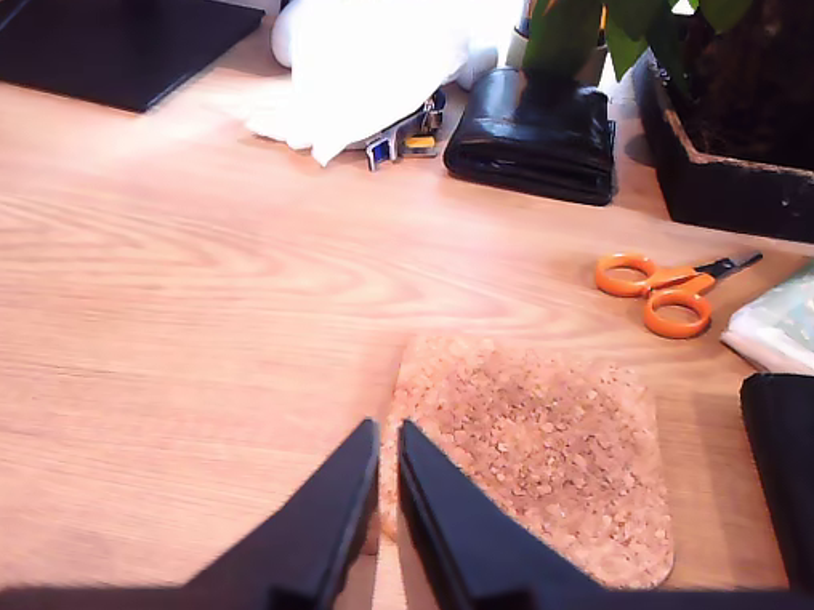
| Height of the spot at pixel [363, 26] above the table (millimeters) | 57 |
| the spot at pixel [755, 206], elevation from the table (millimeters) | 18 |
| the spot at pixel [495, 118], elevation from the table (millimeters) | 28 |
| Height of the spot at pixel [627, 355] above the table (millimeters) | 0 |
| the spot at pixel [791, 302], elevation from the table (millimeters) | 31 |
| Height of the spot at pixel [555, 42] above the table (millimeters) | 47 |
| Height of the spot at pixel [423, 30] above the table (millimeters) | 59 |
